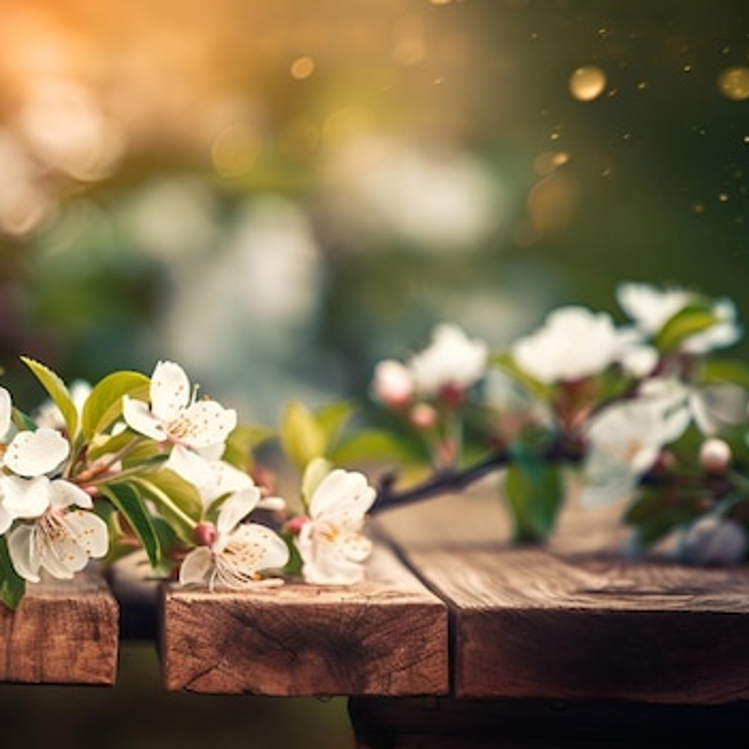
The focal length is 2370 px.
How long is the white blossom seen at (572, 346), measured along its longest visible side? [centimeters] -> 3.7
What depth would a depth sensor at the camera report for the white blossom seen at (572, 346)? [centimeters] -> 71.0
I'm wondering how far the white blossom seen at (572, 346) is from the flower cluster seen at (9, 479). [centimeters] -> 20.6
